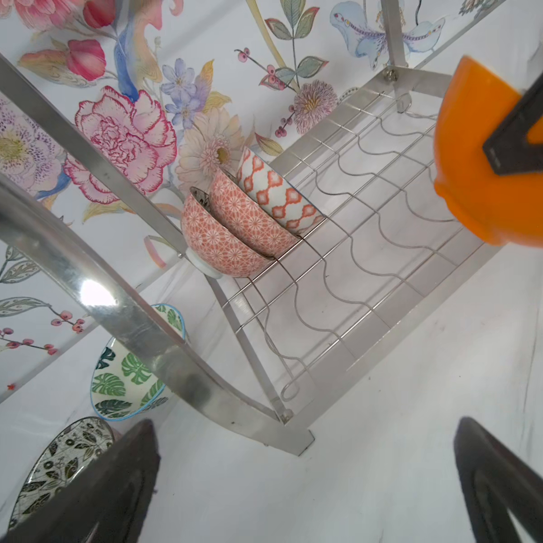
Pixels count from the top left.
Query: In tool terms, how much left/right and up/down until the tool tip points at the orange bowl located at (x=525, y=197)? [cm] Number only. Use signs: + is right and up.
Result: (8.7, 5.5)
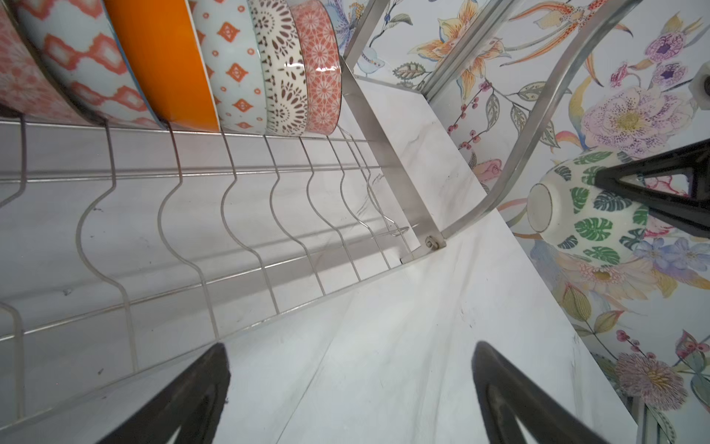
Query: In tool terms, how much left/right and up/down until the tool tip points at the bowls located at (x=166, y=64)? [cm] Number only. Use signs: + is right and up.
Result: (-11.3, 9.7)
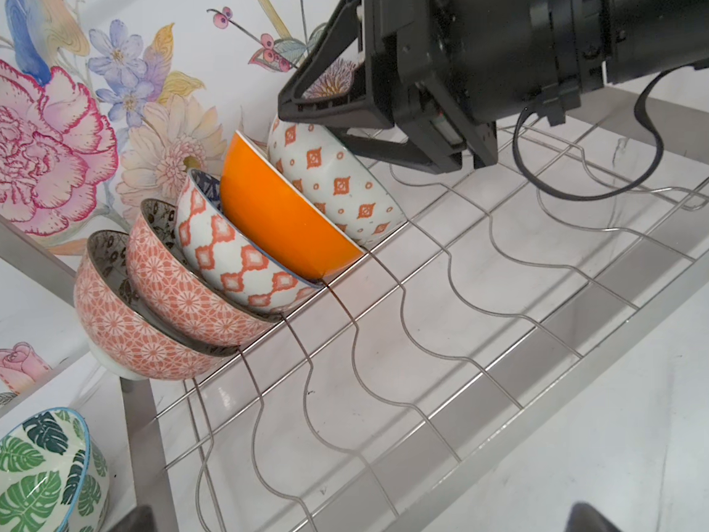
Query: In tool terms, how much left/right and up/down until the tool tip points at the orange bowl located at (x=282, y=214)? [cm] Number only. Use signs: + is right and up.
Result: (-4.6, 1.8)
